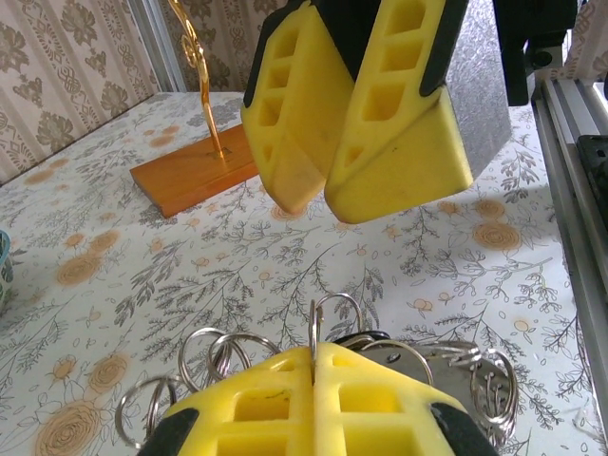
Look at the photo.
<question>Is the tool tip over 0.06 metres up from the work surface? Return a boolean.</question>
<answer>True.</answer>
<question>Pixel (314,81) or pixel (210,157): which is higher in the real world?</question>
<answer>Pixel (314,81) is higher.</answer>
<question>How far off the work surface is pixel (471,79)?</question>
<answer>It's 0.199 metres up.</answer>
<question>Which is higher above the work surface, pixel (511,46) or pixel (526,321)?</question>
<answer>It's pixel (511,46).</answer>
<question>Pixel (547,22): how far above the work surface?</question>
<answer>It's 0.202 metres up.</answer>
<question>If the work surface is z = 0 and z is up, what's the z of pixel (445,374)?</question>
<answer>It's 0.024 metres up.</answer>
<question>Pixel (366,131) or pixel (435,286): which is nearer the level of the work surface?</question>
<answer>It's pixel (435,286).</answer>
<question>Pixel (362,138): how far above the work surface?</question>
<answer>It's 0.189 metres up.</answer>
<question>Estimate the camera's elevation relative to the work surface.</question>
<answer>The camera is at 0.233 metres.</answer>
